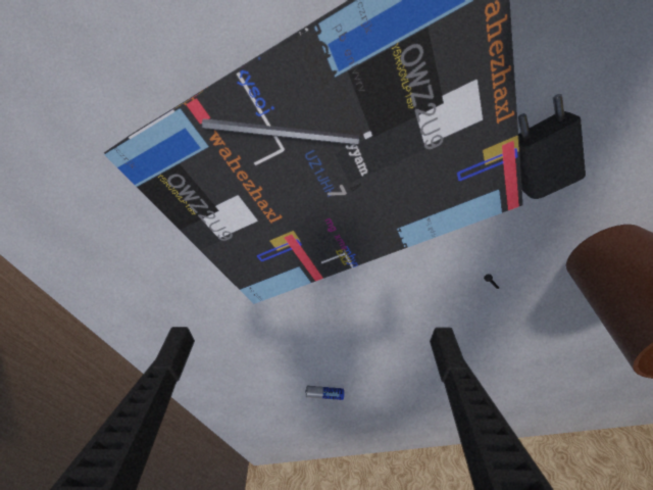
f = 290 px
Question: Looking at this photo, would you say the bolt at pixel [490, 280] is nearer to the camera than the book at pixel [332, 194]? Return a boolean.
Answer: False

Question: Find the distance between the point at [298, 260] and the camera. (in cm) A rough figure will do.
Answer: 21 cm

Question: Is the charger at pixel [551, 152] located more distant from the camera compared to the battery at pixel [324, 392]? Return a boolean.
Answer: False

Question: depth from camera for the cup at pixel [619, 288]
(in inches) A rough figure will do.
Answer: 8 in

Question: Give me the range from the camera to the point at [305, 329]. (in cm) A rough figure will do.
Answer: 31 cm

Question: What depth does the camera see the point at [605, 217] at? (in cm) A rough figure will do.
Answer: 23 cm

